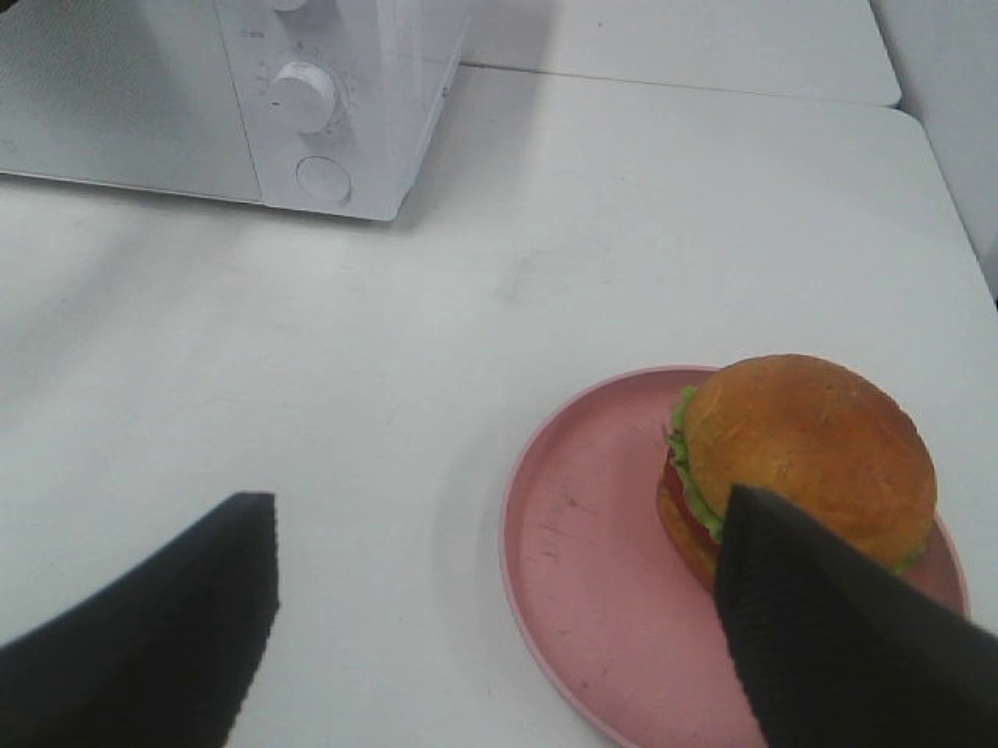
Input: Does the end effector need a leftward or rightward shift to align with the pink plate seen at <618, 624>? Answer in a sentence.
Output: To center on the pink plate seen at <618, 624>, the arm must translate right.
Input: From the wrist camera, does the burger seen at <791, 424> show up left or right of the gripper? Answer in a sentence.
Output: For alignment with the burger seen at <791, 424>, the direction of travel is right.
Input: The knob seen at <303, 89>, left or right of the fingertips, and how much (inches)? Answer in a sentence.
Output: For the fingers to line up with the knob seen at <303, 89>, the hand should shift 4.1 in left.
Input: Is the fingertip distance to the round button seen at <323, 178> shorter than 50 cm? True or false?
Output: True
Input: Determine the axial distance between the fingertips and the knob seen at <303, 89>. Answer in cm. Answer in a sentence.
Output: The approach-axis offset between the TCP and the knob seen at <303, 89> is 36.8 cm.
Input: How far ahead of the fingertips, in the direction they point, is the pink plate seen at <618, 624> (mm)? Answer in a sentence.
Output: Only counting the approach direction, the pink plate seen at <618, 624> is forward of the fingertip plane by 191 mm.
